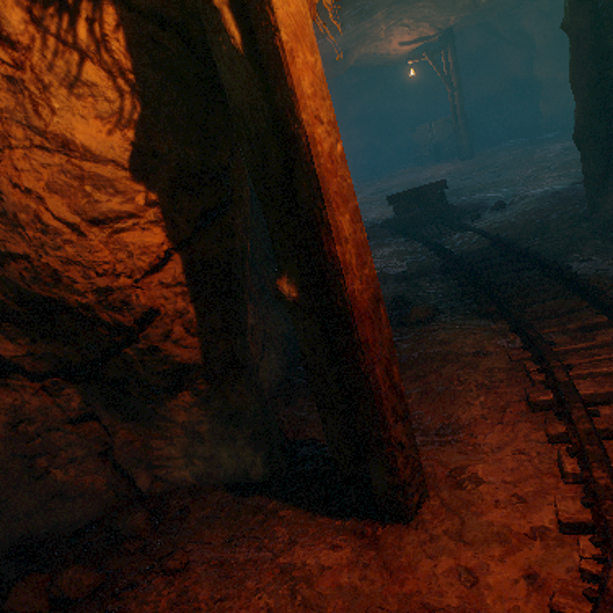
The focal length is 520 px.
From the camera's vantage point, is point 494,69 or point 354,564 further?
point 494,69

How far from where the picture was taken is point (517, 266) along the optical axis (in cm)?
651

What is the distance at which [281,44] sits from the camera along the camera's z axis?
88.5 inches

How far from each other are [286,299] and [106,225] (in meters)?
1.12

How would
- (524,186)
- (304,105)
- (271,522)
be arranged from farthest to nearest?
(524,186) → (271,522) → (304,105)

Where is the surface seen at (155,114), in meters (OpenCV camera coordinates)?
(-0.83, -1.04, 2.91)

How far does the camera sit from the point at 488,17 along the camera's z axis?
68.2 ft

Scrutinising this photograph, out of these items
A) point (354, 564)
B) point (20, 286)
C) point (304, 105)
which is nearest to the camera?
point (304, 105)

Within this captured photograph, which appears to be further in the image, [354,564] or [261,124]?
[354,564]

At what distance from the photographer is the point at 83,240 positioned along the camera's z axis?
9.51 feet

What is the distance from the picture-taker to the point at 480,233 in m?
8.42

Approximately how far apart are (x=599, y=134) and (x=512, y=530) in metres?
6.23

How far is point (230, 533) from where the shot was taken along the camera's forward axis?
10.8 ft

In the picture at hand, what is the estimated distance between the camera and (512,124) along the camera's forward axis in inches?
995

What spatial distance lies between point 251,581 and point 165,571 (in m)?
0.55

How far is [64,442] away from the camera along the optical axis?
3.54m

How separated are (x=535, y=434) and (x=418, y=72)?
2683cm

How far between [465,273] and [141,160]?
16.0 ft

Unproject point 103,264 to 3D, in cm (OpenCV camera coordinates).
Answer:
(-117, -23, 297)

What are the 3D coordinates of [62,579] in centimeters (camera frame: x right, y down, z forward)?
(-138, 155, 281)

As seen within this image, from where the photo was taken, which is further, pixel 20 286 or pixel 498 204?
pixel 498 204

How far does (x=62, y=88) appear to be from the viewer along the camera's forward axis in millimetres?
2703

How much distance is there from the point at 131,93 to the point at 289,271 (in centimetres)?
129
